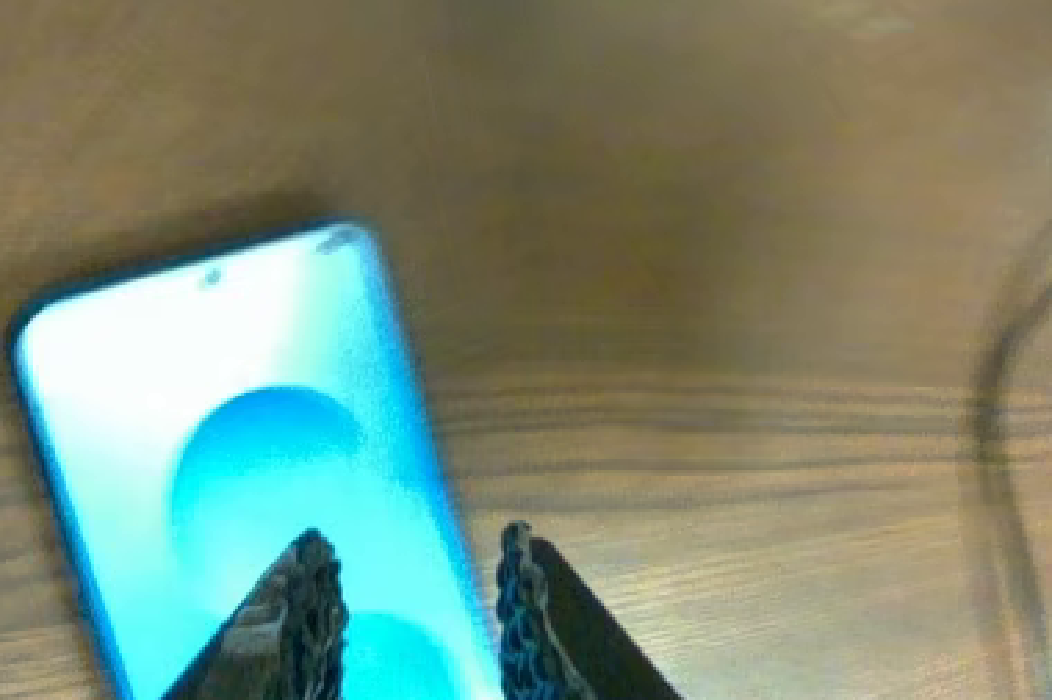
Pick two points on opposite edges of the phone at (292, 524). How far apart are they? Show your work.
Real size ≈ 7.2 cm
Edge pixels: (80, 585), (442, 481)
Size in pixels = √((442 − 80)² + (585 − 481)²) = 377 px
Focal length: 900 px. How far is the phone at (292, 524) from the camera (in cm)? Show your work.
Distance = focal length × real size / size in pixels = 900 × 7.2 / 377 = 17.2 cm
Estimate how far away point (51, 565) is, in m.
0.155
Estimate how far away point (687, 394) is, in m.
0.251
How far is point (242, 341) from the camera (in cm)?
16.8
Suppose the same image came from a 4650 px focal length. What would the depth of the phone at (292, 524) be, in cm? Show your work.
Distance = focal length × real size / size in pixels = 4650 × 7.2 / 377 = 88.8 cm
